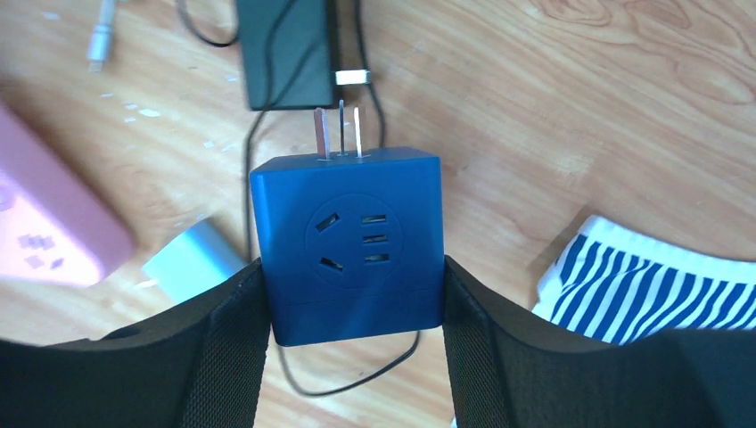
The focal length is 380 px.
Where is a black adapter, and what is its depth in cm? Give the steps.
Location: (287, 28)
Endpoints: (243, 55), (339, 53)
Span in pixels = √((339 - 243)² + (55 - 53)²) = 96 px
Physical span ≈ 4.5 cm
Distance = focal length · physical span / span in pixels = 380 · 4.5 / 96 = 17.8 cm
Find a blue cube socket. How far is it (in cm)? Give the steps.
Location: (348, 209)
Endpoints: (261, 253), (442, 238)
Span in pixels = √((442 - 261)² + (253 - 238)²) = 182 px
Physical span ≈ 5.6 cm
Distance = focal length · physical span / span in pixels = 380 · 5.6 / 182 = 11.7 cm
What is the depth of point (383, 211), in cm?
11.6
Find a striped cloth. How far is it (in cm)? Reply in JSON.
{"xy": [626, 287], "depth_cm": 22.0}
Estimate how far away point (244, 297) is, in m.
0.107
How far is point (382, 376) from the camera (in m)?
0.261
